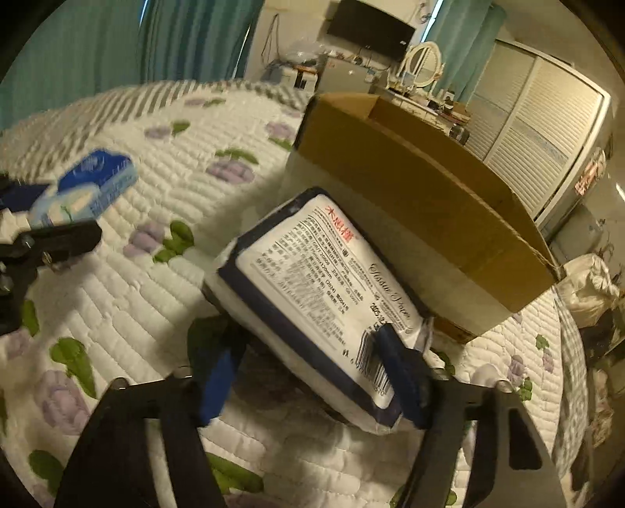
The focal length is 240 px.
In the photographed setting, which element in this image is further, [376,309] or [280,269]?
[376,309]

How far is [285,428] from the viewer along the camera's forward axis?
10.9 cm

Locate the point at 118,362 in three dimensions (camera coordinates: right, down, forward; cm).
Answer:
(-11.3, 5.8, 9.7)

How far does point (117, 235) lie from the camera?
15.7 cm

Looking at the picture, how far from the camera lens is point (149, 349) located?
0.361 ft

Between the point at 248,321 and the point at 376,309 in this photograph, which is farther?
the point at 376,309

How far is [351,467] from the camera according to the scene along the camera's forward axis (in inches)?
3.98

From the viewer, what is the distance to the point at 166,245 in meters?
0.16

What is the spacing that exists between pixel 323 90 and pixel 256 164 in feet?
5.36

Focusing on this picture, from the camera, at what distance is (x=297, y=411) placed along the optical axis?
0.383 ft

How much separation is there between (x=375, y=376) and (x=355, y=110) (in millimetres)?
221

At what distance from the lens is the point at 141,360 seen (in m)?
0.10

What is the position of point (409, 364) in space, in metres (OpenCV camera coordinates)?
(0.037, 0.039, 0.081)

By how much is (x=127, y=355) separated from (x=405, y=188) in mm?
186

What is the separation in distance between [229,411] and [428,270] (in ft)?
0.48

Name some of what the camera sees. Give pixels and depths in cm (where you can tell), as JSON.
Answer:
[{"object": "cardboard box", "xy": [422, 211], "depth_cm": 12.5}, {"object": "large white tissue package", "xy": [313, 289]}]

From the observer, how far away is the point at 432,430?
4.8 centimetres
